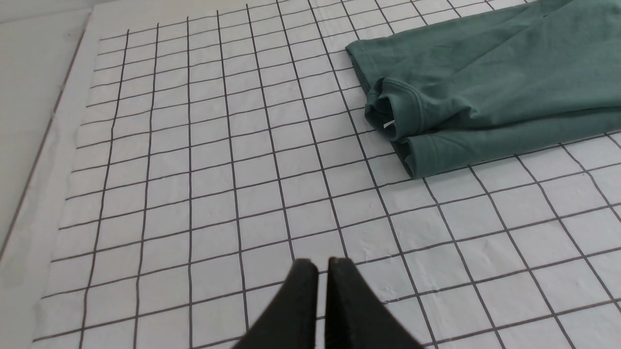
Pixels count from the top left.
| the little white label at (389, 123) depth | 440mm |
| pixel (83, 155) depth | 518mm |
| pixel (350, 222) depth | 409mm |
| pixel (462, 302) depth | 348mm |
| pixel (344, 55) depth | 578mm |
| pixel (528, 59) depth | 471mm |
